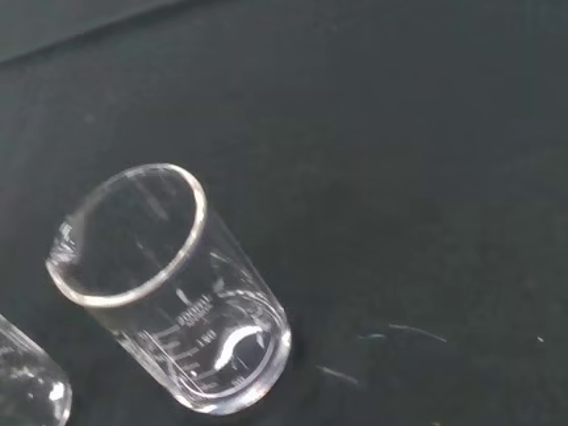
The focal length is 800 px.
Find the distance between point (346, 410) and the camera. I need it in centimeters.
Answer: I'd estimate 33.6 centimeters.
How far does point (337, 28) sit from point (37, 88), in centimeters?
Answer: Around 23.9 centimeters, point to point.
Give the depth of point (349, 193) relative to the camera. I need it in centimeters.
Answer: Looks like 40.9 centimeters.
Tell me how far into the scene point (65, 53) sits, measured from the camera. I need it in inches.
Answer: That's 24.1 inches.
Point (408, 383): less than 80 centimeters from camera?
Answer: yes
